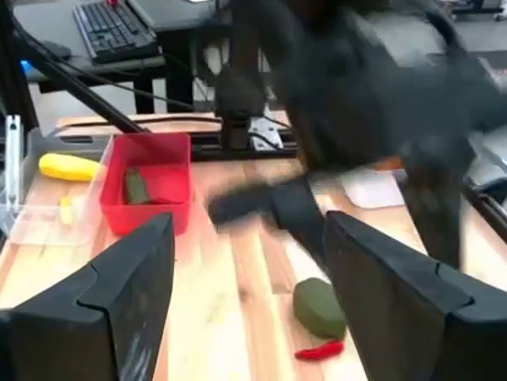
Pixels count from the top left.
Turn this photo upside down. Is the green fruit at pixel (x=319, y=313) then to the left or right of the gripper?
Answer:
Left.
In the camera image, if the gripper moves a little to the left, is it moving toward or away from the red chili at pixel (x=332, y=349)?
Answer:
Away from.
